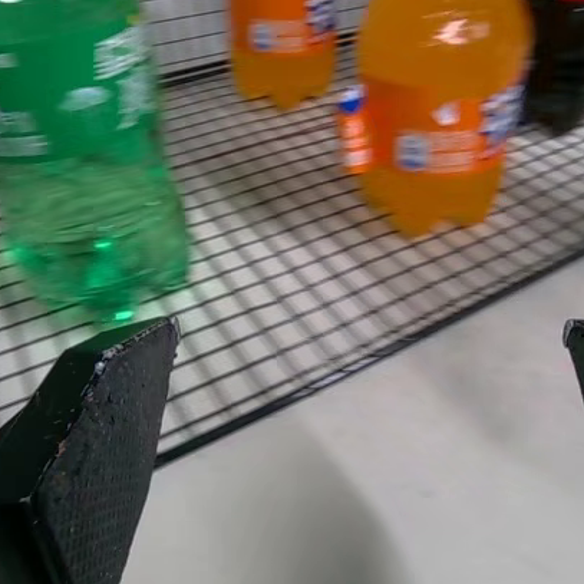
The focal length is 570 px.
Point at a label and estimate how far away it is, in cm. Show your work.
Location: (273, 19)
Edge pixels: (231, 19), (335, 19)
Apparent size = 335 - 231 = 104 px
Actual size: about 5.6 cm
Depth = focal length * actual size / apparent size = 570 * 5.6 / 104 = 30.7 cm
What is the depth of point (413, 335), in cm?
19.5
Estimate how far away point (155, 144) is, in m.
0.181
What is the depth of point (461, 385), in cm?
17.8
